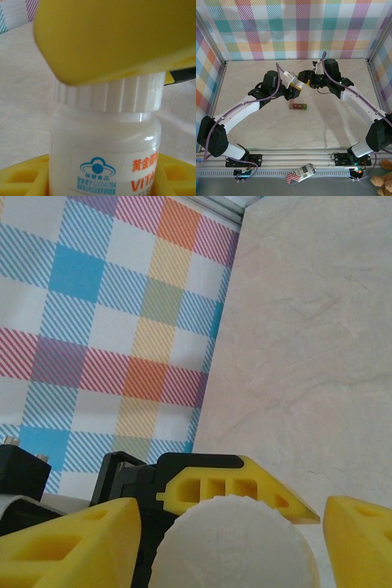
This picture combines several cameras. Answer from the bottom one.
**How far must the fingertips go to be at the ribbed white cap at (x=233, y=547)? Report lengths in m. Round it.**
About 0.01 m from the ribbed white cap at (x=233, y=547).

